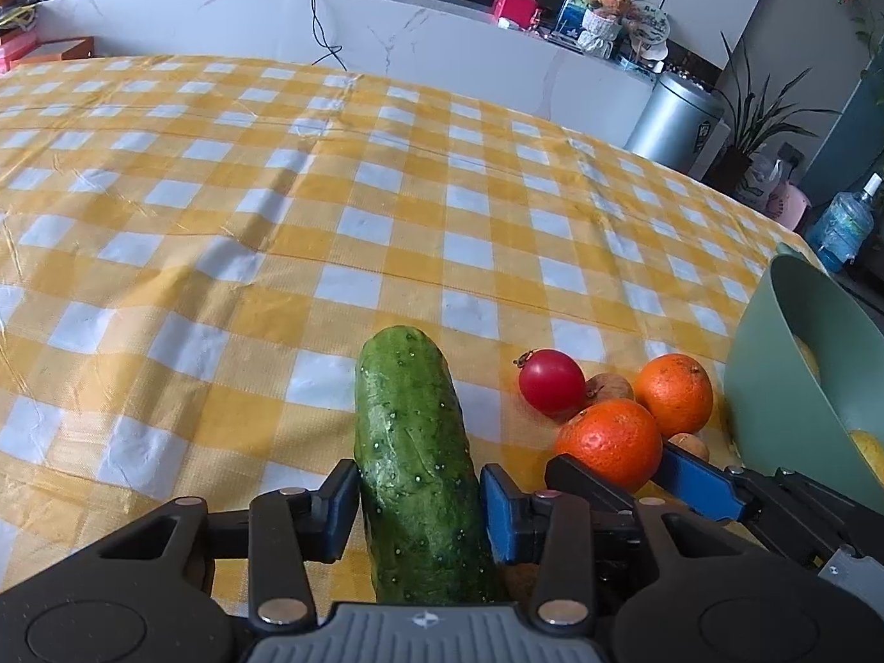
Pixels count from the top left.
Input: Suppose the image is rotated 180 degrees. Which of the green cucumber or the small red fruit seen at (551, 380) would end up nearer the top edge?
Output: the green cucumber
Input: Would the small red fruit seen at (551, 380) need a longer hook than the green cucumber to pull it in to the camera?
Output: yes
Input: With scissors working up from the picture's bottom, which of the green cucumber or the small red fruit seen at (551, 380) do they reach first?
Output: the green cucumber
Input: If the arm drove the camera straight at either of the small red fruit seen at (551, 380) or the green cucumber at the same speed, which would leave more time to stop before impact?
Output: the small red fruit
